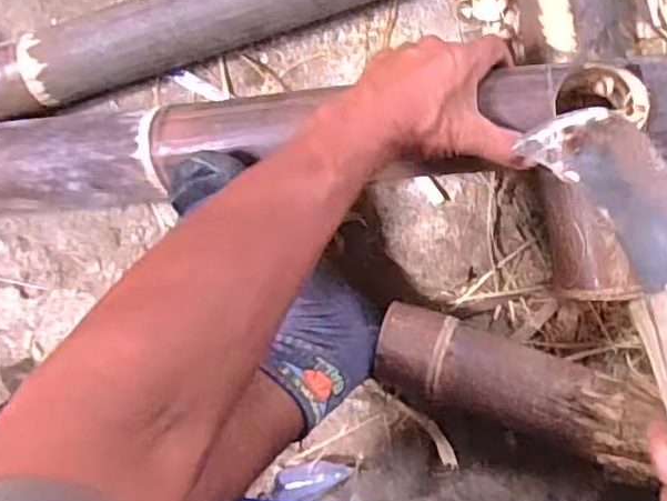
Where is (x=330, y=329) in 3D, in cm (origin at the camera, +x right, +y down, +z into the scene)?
(0.0, 5.9, 54.9)

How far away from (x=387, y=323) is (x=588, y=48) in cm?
27.6

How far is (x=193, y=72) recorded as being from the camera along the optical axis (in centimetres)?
64.1

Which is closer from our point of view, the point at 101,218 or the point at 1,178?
the point at 1,178

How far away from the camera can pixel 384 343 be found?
577 mm

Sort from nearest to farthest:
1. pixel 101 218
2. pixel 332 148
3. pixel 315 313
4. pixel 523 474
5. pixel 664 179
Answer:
pixel 664 179 < pixel 332 148 < pixel 315 313 < pixel 523 474 < pixel 101 218

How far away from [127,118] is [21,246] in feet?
0.627

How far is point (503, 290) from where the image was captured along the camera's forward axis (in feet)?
1.988

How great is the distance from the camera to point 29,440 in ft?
0.906

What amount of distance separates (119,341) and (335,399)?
26.7 cm

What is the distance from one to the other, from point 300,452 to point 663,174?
485mm

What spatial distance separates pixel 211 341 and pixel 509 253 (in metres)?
0.346

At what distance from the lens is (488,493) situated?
24.20 inches

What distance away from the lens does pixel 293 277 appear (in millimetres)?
360

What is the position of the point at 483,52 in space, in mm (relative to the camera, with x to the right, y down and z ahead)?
(108, -142, 476)

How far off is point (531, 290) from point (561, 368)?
0.080 meters

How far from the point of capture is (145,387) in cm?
29.8

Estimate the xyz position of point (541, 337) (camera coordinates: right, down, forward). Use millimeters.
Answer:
(183, 76, 597)

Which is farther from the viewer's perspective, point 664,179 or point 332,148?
point 332,148

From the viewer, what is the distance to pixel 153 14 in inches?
22.71

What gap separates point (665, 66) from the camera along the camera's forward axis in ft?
1.477

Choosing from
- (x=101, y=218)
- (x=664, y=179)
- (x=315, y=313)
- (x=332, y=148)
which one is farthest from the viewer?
(x=101, y=218)
